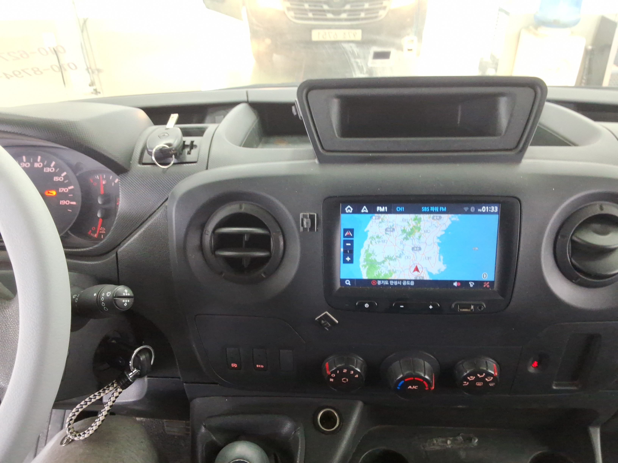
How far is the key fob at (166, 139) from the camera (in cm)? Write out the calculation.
Opposite edges: (146, 143), (182, 143)
Real span ≈ 4.2 cm
Span in the image = 182 − 146 = 36 px
Focal length ≈ 500 px
Depth = focal length × real span / span in the image = 500 × 4.2 / 36 = 58.3 cm
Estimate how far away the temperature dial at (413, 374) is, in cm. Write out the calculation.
Opposite edges: (386, 377), (435, 377)
Real span ≈ 5.1 cm
Span in the image = 435 − 386 = 49 px
Depth = focal length × real span / span in the image = 500 × 5.1 / 49 = 52.0 cm
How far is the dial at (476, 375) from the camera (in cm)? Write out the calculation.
Opposite edges: (454, 371), (499, 371)
Real span ≈ 4.7 cm
Span in the image = 499 − 454 = 45 px
Depth = focal length × real span / span in the image = 500 × 4.7 / 45 = 52.2 cm
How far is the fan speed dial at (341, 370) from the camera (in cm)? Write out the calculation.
Opposite edges: (322, 372), (366, 372)
Real span ≈ 4.7 cm
Span in the image = 366 − 322 = 44 px
Depth = focal length × real span / span in the image = 500 × 4.7 / 44 = 53.4 cm
